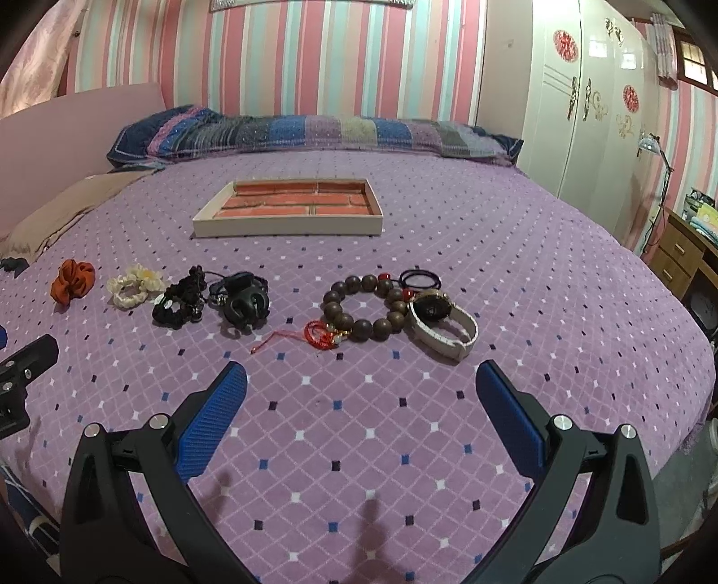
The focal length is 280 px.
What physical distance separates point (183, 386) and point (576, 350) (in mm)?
434

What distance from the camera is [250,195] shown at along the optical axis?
601 millimetres

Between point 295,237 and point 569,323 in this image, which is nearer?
point 569,323

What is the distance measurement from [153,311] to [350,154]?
0.995 metres

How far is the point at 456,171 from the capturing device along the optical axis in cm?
95.1

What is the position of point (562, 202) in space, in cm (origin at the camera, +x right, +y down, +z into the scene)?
(81.6, -33.3, 85.2)

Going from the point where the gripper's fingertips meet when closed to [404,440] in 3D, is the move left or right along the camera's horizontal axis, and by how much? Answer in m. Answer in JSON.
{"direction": "right", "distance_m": 0.035}

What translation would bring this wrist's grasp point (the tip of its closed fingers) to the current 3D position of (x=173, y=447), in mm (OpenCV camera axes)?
(-54, 10, -73)

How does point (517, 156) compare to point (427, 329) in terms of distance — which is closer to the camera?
point (427, 329)

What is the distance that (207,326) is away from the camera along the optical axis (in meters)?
0.265

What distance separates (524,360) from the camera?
0.826 ft

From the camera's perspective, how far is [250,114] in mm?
1512

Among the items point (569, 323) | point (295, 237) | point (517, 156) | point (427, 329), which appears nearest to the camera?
point (427, 329)

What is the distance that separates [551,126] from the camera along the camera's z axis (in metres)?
1.115

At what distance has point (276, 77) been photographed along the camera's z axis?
1.381 metres

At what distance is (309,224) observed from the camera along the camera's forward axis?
44.0 centimetres

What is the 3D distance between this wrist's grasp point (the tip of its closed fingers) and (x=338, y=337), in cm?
13.0

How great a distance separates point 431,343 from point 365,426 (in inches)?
4.16

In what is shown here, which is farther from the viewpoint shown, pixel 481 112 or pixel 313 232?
pixel 481 112

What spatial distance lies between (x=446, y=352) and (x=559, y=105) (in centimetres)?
173.6

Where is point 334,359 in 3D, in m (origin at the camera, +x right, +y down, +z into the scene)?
(-0.022, 0.067, 0.248)

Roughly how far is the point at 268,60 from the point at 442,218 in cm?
170.8

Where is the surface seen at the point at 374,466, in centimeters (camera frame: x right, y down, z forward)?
(1.2, 13.4, 17.6)

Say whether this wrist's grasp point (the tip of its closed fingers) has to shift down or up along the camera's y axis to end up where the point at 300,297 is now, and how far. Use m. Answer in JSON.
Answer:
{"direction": "up", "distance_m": 0.024}

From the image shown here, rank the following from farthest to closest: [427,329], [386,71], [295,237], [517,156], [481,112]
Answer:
[481,112] > [386,71] > [517,156] > [295,237] > [427,329]

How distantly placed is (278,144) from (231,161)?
0.767 ft

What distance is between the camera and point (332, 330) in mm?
272
